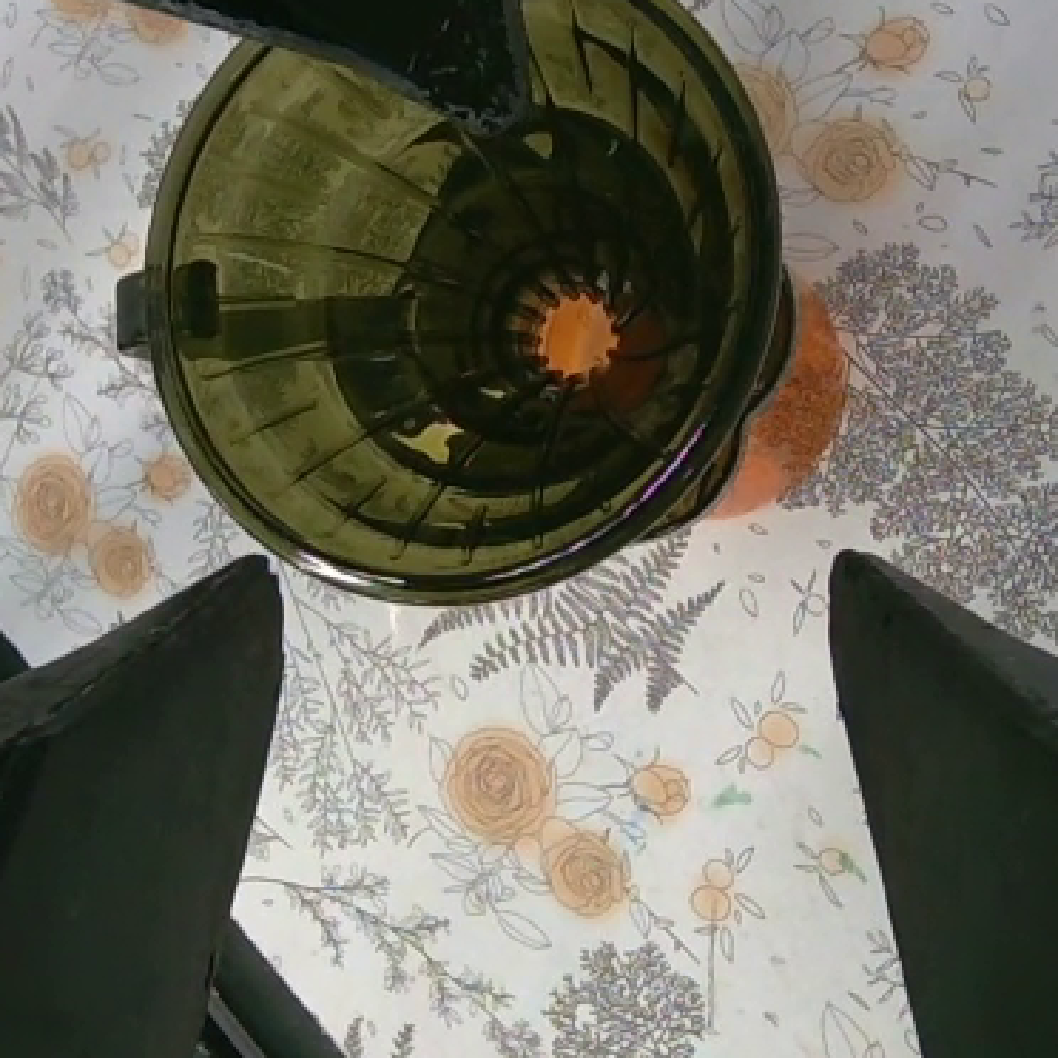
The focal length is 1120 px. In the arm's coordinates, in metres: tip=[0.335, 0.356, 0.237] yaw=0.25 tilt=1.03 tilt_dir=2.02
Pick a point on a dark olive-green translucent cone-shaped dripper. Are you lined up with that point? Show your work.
Dark olive-green translucent cone-shaped dripper: at (459, 359)
Spot straight below the gripper: (581, 585)
Offset right in the image ≈ -0.043 m
Offset up in the image ≈ 0.046 m
Image right, in the arm's axes = (cos(yaw), sin(yaw)) = (cos(0.25), sin(0.25)) = (0.969, 0.247)
Image up, in the arm's axes = (-sin(yaw), cos(yaw)) = (-0.247, 0.969)
Move = offset right · image right + offset up · image up = -0.043 · (0.969, 0.247) + 0.046 · (-0.247, 0.969) = (-0.053, 0.034) m
New position = tip + move = (0.335, 0.356) + (-0.053, 0.034) = (0.282, 0.390) m
Length of the move = √((-0.053)² + 0.034²) = 0.063 m
Lined up (within 0.02 m)? 0.063 ≥ 0.02, so no
